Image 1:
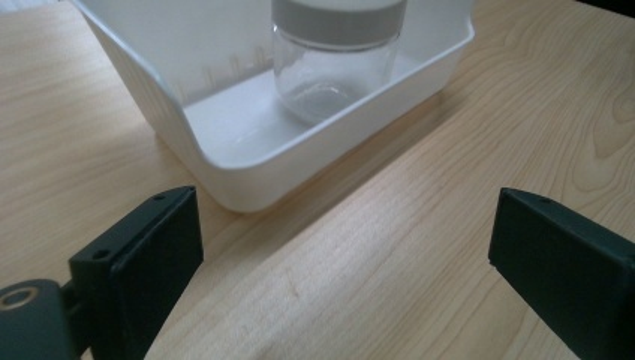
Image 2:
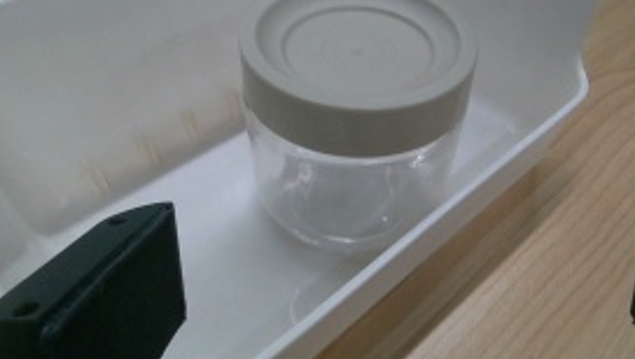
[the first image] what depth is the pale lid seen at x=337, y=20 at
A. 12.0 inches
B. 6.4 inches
B. 6.4 inches
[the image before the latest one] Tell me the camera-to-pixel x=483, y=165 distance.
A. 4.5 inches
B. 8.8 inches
B. 8.8 inches
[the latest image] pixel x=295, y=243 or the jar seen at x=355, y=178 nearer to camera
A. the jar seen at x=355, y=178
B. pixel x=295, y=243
A. the jar seen at x=355, y=178
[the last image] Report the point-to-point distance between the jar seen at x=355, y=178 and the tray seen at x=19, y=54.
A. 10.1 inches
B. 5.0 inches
B. 5.0 inches
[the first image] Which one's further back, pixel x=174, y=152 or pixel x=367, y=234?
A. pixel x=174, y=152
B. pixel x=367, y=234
A. pixel x=174, y=152
